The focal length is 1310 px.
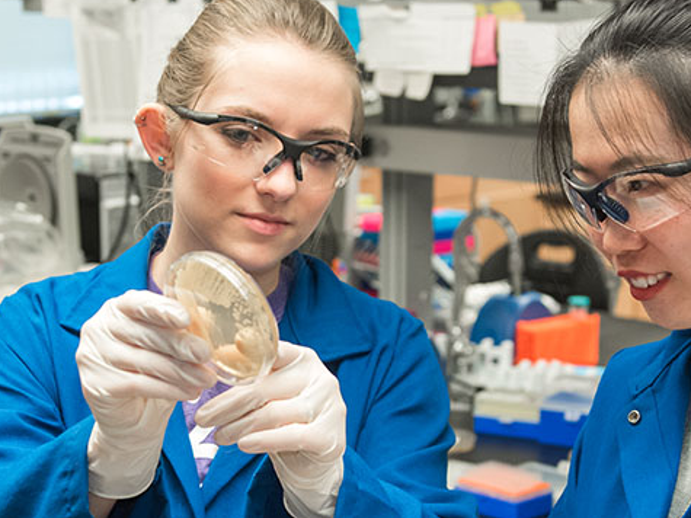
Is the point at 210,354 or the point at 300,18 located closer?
the point at 210,354

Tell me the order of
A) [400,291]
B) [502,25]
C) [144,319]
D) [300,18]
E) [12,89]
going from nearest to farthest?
[144,319] → [300,18] → [502,25] → [400,291] → [12,89]

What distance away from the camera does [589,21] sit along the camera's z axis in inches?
81.4

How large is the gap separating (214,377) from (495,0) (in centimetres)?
137

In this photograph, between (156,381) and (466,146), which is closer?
(156,381)

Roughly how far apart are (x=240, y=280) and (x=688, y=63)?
0.40 meters

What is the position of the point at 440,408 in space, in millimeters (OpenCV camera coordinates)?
(97, 153, 1356)

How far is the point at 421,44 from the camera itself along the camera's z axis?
7.33 feet

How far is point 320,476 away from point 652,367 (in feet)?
1.23

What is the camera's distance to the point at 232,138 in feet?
3.94

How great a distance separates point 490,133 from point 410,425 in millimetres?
996

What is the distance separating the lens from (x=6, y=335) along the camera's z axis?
4.27 ft

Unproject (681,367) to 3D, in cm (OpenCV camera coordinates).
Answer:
(32, 10, 126)

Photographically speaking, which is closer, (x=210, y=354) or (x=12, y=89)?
(x=210, y=354)

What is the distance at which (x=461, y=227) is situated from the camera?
8.43 feet

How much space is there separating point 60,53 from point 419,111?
16.4 feet

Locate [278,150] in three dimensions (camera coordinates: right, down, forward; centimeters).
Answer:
(-6, -10, 119)

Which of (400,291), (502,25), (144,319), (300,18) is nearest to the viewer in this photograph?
(144,319)

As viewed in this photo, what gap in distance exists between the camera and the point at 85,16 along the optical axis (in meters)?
2.80

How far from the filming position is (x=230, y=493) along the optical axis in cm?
125

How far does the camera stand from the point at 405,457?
1273 millimetres

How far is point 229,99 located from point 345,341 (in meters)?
0.27

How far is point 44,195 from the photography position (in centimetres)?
303
